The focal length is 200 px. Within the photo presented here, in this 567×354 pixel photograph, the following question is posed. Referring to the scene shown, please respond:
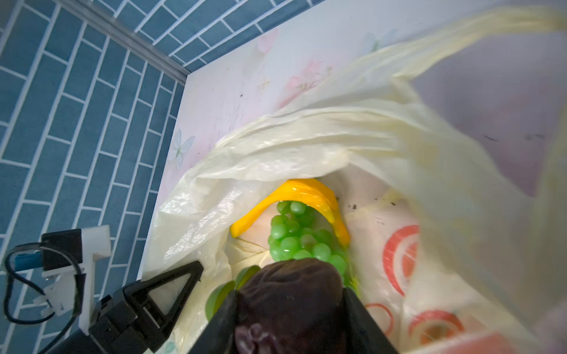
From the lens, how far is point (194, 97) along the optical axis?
539mm

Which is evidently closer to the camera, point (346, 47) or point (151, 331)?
point (151, 331)

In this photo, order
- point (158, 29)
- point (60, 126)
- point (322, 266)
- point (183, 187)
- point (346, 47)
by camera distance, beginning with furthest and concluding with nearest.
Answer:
point (158, 29)
point (60, 126)
point (346, 47)
point (183, 187)
point (322, 266)

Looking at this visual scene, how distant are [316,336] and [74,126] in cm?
62.9

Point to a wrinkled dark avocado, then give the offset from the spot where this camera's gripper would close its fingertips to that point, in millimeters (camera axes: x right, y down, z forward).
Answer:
(291, 294), offset (2, -11, -20)

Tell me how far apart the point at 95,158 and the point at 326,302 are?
614 mm

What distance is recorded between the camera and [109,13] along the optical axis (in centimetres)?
46.8

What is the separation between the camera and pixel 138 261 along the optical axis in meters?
0.530

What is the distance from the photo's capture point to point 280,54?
0.373m

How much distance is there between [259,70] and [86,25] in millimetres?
417

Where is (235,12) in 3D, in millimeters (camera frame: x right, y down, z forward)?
(-104, -332, 416)

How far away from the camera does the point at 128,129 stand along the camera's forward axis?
51.4 cm

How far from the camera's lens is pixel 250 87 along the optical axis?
40.4 cm

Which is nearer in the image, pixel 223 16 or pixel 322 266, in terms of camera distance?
pixel 322 266

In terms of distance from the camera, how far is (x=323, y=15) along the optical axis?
330 mm

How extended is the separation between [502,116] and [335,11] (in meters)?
0.269

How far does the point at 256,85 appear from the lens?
1.292 feet

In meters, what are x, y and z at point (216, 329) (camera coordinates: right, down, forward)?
(-0.023, 0.046, 0.066)
